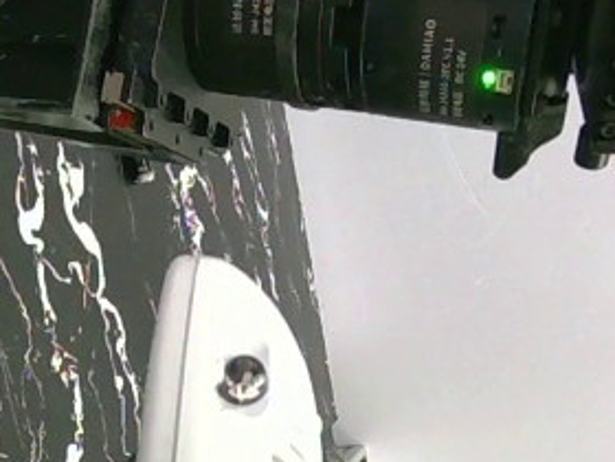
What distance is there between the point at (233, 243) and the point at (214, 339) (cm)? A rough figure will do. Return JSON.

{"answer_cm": 50}

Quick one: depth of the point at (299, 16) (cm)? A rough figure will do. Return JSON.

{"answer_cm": 26}

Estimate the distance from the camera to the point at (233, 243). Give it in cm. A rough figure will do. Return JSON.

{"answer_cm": 59}

